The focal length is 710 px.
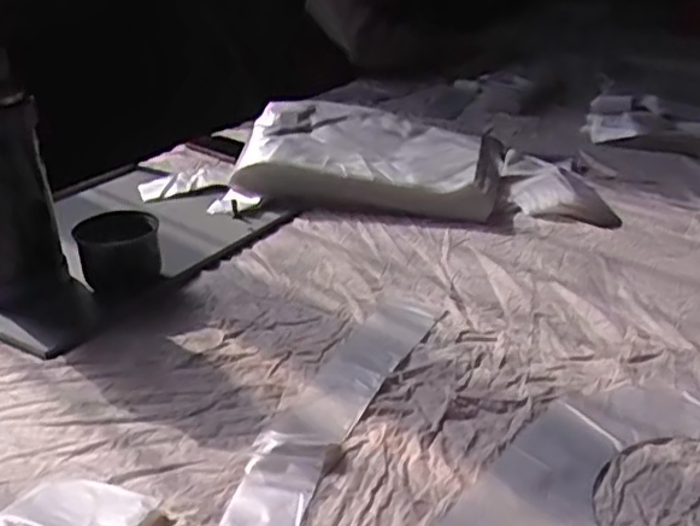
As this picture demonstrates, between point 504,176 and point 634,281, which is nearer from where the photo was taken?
point 634,281

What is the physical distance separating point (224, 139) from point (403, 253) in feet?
1.770

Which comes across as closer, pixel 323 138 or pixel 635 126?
pixel 323 138

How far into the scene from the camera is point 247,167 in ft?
3.333

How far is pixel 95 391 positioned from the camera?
2.073 ft

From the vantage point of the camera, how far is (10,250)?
2.438 ft

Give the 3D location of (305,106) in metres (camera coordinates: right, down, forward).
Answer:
(-0.070, -0.244, 1.109)

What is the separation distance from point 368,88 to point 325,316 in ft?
3.483

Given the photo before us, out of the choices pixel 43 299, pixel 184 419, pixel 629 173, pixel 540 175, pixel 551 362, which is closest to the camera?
pixel 184 419

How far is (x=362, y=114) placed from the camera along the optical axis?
111.4 centimetres

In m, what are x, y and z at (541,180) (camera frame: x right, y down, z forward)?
(0.272, -0.117, 1.009)

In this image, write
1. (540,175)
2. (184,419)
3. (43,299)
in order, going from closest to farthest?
(184,419) < (43,299) < (540,175)

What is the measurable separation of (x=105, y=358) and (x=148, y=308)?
3.64 inches

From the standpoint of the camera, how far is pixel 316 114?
111.1 centimetres

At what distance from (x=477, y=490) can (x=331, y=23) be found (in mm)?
1545

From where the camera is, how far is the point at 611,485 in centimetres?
53.2

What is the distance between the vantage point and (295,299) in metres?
0.775

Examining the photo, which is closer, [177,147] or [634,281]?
[634,281]

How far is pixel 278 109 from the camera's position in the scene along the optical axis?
1.082 meters

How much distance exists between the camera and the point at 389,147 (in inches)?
41.40

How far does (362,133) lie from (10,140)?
1.701ft

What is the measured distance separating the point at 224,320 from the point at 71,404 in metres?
0.177

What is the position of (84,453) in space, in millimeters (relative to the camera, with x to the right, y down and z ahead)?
(-211, 151, 564)
